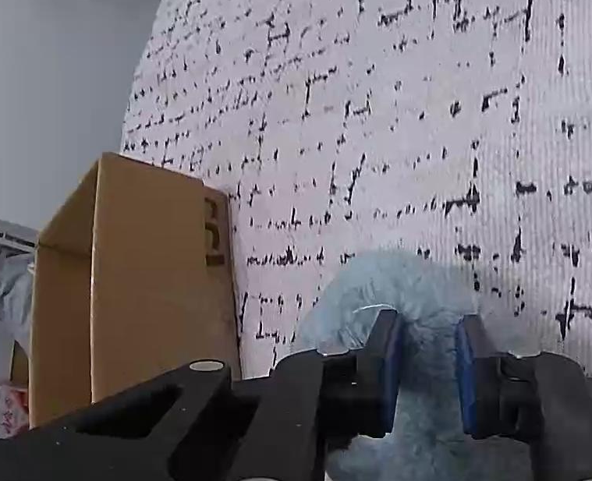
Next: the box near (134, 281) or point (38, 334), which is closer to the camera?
The box near (134, 281)

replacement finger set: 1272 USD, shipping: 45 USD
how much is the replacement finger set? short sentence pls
The replacement finger set costs 1272 USD.

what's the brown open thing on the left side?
cardboard box

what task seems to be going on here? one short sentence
The gripper seems to be picking up a soft, fluffy light-blue item.

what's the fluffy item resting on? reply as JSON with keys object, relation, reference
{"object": "fluffy light-blue item", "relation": "on", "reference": "white cloth with black marks"}

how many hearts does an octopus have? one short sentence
An octopus has three hearts.

